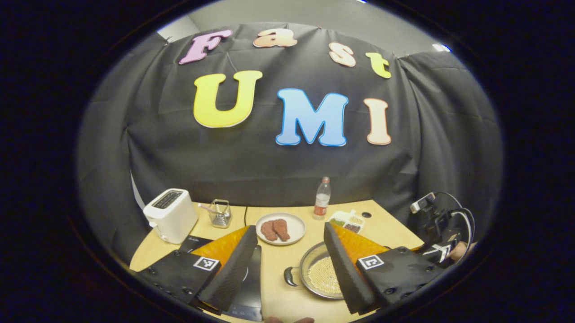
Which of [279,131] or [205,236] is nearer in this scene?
[205,236]

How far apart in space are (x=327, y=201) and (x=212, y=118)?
0.685 meters

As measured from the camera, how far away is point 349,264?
6.5 cm

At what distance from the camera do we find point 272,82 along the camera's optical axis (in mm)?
586

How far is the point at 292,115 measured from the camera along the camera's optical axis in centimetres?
62.3

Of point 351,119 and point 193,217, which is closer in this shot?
point 193,217

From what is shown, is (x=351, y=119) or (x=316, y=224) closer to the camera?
(x=316, y=224)

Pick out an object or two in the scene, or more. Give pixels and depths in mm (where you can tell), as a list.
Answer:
- wire basket (220, 213)
- white toaster (170, 216): 346 mm
- pot (314, 269): 310 mm
- cooktop (249, 287)

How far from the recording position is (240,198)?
724 mm

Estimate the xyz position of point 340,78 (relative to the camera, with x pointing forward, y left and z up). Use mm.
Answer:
(619, -296, 528)

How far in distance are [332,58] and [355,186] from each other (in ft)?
2.926

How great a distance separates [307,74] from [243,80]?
0.322 metres

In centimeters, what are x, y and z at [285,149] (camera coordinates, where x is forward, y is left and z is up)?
(66.1, 0.6, 7.5)

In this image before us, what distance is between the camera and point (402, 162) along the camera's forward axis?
750 millimetres

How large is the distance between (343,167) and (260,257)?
2.018 ft

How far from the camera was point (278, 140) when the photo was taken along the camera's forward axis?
653mm

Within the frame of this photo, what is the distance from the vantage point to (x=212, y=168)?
0.658 metres

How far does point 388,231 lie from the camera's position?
0.458 metres
